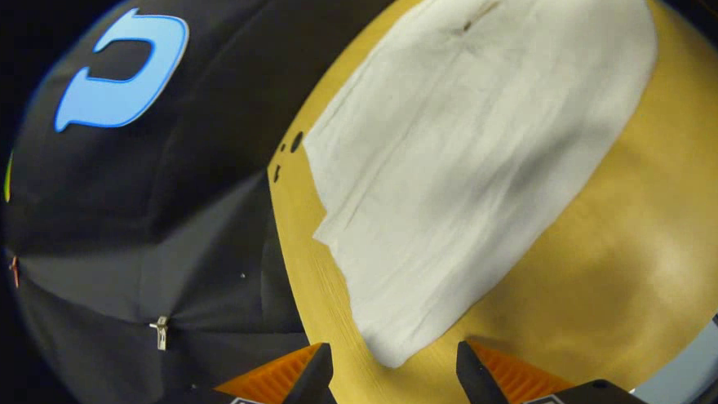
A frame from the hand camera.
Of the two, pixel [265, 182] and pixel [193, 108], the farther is pixel [265, 182].
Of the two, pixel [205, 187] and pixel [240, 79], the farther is pixel [205, 187].
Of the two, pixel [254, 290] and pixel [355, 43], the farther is pixel [254, 290].
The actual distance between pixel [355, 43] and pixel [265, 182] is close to 482 mm.
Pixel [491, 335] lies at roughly 133 mm from the camera.
